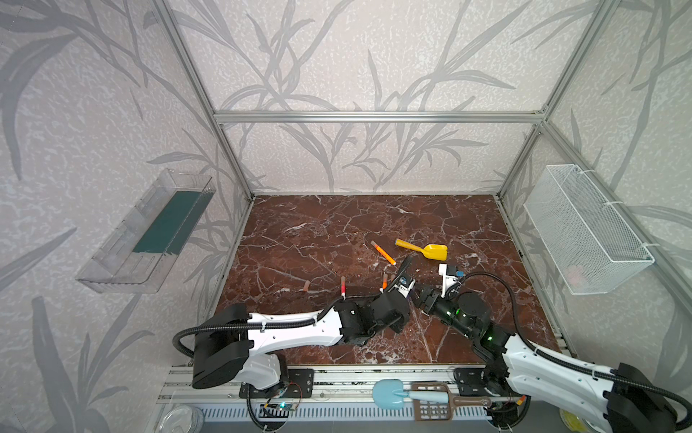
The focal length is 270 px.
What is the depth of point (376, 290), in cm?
93.3
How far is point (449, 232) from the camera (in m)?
1.105
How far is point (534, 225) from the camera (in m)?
0.875
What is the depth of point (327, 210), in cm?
118.3
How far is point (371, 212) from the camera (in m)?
1.169
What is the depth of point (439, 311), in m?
0.697
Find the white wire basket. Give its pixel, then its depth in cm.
(591, 246), 64.6 cm
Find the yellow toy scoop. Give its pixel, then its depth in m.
(434, 251), 1.035 m
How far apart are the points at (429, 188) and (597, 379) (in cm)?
91.5
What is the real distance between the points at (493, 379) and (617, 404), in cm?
26.5
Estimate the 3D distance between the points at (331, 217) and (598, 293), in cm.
91.3
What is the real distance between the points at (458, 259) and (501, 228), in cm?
26.5
